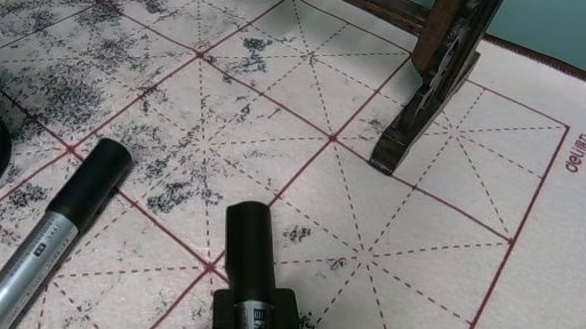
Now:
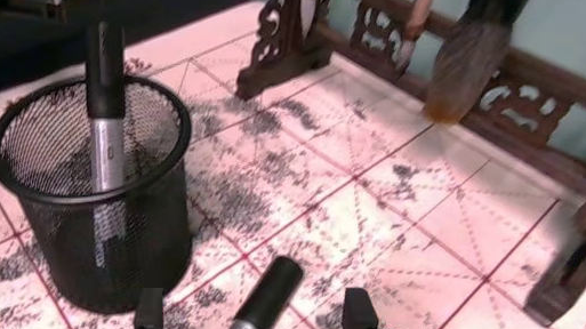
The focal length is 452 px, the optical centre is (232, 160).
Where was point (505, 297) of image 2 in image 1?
[351, 153]
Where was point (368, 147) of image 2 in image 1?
[218, 24]
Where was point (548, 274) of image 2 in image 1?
[391, 123]
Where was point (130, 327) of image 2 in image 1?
out of view
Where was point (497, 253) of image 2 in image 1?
[346, 111]
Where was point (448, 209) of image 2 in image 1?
[299, 76]
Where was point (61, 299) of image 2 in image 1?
out of view
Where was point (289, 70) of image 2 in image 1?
out of view
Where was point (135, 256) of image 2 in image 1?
out of view
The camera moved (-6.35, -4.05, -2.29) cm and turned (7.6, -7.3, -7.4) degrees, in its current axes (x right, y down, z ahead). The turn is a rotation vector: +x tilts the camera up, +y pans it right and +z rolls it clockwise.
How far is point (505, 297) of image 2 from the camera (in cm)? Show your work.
Match in image 1: (351, 153)
Lens distortion: small
Corrected for the turn = (351, 153) rotated by (-7.6, 7.3, 7.4) degrees = (412, 234)
Shift in x = 412 − 505 = -93 px
Pixels from centre = 412 − 232 = 180 px
Depth = (focal length × move right − pixels from centre × move ahead) ÷ shift = (452 × (-6.35) − 180 × (-2.29)) ÷ (-93) = (-2870.2 − (-412.2)) ÷ (-93) = -2458 ÷ (-93) = 26.4 cm
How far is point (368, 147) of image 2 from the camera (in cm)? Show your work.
Match in image 1: (218, 24)
Lens distortion: small
Corrected for the turn = (218, 24) rotated by (-7.6, 7.3, 7.4) degrees = (289, 90)
Shift in x = 289 − 368 = -79 px
Pixels from centre = 289 − 232 = 57 px
Depth = (focal length × move right − pixels from centre × move ahead) ÷ shift = (452 × (-6.35) − 57 × (-2.29)) ÷ (-79) = (-2870.2 − (-130.53)) ÷ (-79) = -2739.67 ÷ (-79) = 34.7 cm
